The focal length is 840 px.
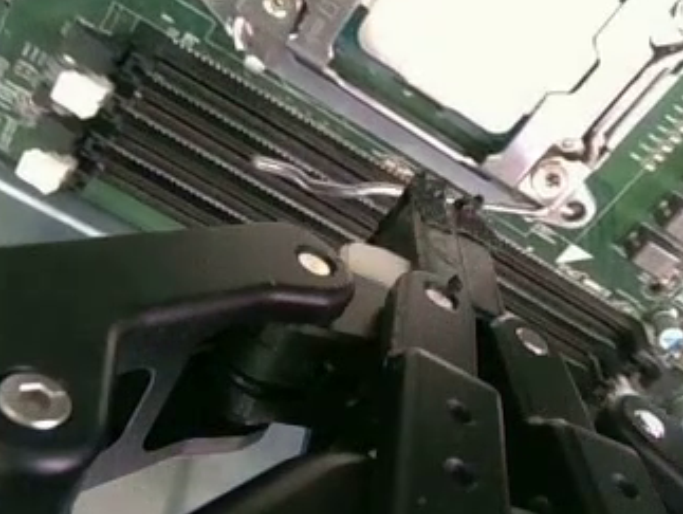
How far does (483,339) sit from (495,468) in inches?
1.59

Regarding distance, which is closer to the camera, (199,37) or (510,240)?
(199,37)

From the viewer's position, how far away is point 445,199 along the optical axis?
0.158 m

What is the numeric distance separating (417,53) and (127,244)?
0.091 m

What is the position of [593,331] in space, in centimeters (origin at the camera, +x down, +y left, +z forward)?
(1.9, -6.4, 21.1)

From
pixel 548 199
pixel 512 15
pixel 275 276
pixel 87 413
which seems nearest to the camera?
pixel 87 413

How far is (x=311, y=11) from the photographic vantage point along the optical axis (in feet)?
0.546

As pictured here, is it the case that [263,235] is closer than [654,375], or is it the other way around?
[263,235]

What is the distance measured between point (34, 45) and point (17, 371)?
126 mm

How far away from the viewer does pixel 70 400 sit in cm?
7.3

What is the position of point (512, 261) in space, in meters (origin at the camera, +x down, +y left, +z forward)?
(0.001, -0.041, 0.199)

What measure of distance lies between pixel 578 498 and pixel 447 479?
18 millimetres

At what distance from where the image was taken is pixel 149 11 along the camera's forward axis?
0.575ft

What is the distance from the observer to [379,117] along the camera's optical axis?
7.19 inches

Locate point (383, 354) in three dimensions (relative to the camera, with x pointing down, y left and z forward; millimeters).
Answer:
(12, -5, 106)

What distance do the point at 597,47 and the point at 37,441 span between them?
0.136m

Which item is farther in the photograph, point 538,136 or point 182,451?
point 538,136

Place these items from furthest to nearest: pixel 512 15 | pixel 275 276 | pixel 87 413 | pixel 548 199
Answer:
pixel 548 199, pixel 512 15, pixel 275 276, pixel 87 413

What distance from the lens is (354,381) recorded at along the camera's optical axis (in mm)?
113

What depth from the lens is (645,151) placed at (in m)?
0.185

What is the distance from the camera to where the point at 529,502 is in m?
0.097

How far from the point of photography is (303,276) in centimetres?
10.8
